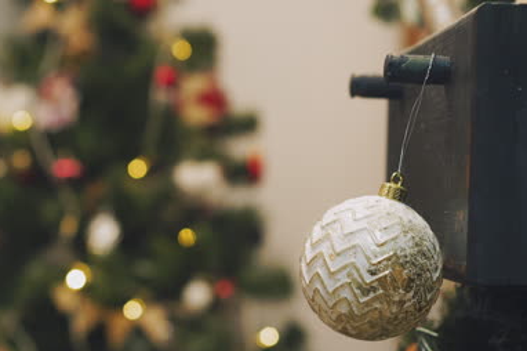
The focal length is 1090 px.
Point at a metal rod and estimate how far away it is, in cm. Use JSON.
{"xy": [417, 68], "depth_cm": 50.7}
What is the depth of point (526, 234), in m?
0.480
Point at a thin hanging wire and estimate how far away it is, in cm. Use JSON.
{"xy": [413, 116], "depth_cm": 56.6}
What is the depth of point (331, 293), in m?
0.489
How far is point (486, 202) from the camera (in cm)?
48.2
